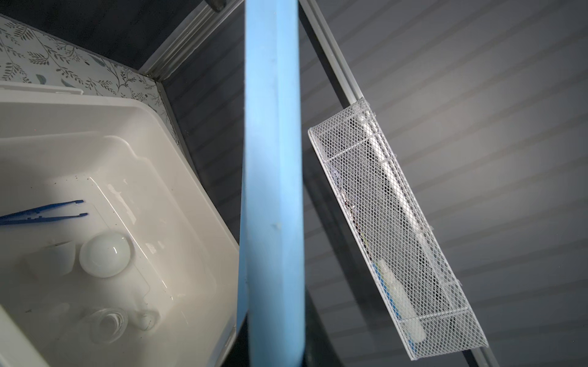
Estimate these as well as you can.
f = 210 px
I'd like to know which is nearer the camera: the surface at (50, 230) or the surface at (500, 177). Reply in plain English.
The surface at (50, 230).
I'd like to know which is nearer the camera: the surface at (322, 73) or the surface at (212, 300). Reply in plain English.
The surface at (212, 300).
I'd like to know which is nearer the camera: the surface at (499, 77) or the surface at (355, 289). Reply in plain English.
The surface at (499, 77).
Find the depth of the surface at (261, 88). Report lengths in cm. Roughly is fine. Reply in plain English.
5cm or so.
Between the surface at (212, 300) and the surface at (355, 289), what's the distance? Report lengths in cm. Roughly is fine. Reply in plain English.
That's roughly 32cm.
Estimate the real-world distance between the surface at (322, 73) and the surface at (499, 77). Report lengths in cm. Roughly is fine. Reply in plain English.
approx 32cm
